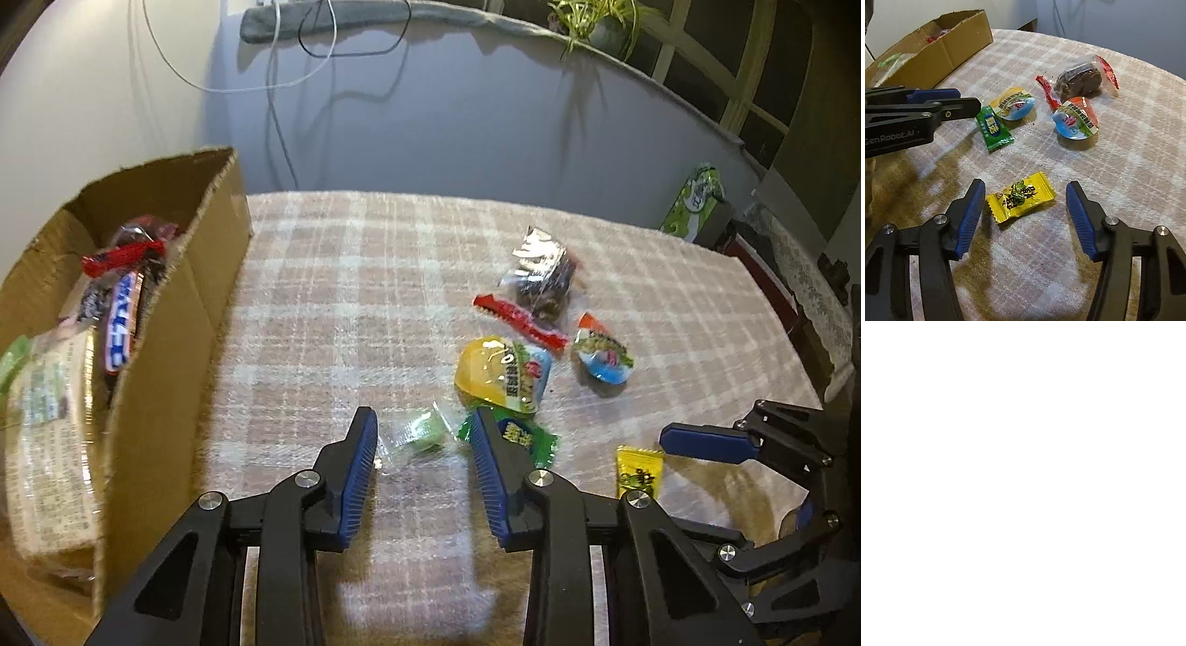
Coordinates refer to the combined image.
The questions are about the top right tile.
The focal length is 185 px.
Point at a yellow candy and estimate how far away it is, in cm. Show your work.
Location: (1021, 197)
Opposite edges: (991, 211), (1050, 184)
Span in pixels = sqrt((1050 - 991)^2 + (211 - 184)^2) = 65 px
Physical span: about 4.7 cm
Distance = focal length * physical span / span in pixels = 185 * 4.7 / 65 = 13.4 cm
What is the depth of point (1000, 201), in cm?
12.7
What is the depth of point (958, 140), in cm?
17.6
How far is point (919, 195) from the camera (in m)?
0.145
